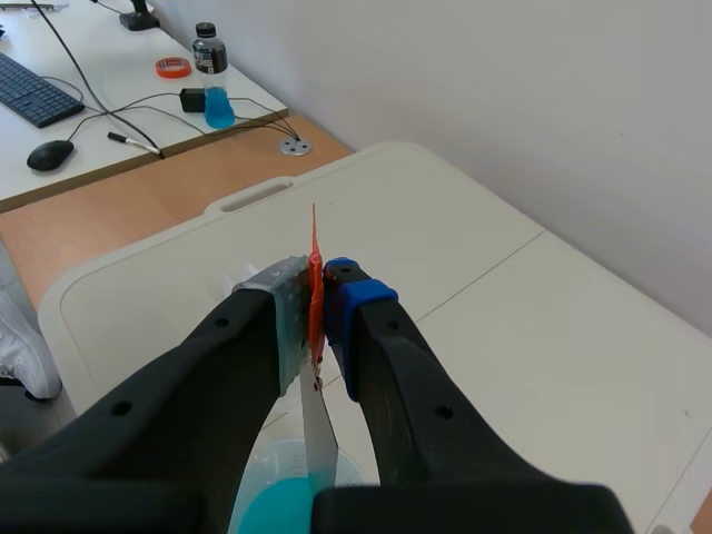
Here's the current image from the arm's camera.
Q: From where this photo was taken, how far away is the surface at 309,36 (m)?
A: Estimated at 0.983 m.
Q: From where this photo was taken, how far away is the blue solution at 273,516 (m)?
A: Estimated at 0.305 m.
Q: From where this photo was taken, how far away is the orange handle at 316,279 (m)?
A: Estimated at 0.123 m.
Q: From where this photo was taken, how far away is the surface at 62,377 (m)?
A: Estimated at 0.385 m.
